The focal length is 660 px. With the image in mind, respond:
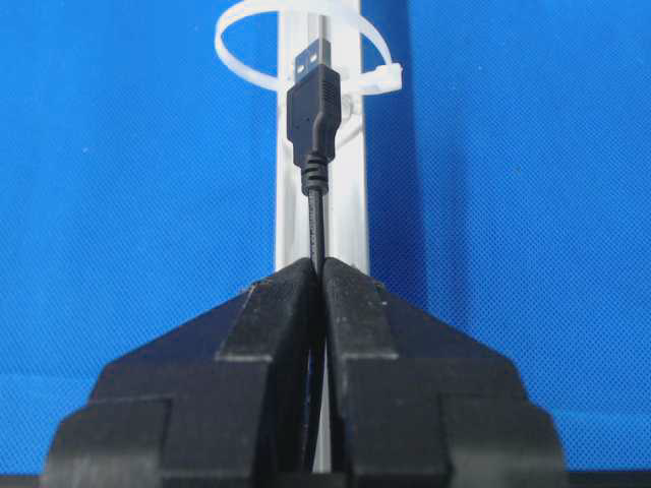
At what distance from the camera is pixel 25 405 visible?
21.3cm

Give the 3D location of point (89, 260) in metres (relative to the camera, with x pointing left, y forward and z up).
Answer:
(0.081, 0.231, -0.003)

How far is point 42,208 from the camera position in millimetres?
238

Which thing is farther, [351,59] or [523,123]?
[523,123]

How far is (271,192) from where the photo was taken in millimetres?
241

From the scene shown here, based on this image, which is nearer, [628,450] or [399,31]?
[628,450]

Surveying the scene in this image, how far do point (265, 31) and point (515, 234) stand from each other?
0.417 ft

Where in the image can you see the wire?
[316, 208]

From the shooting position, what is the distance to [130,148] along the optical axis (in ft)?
0.810

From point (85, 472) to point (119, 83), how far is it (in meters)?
0.219

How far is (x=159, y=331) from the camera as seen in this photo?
0.222 meters

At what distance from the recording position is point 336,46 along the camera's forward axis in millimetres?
234

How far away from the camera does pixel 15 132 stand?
24.9 cm

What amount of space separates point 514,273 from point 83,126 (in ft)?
0.550

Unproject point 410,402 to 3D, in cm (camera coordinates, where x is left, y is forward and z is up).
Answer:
(-1.0, 7.4, -1.7)

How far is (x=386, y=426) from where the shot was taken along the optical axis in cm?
7.0

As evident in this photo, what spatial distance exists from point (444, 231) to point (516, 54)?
84 millimetres

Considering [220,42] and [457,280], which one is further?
[457,280]
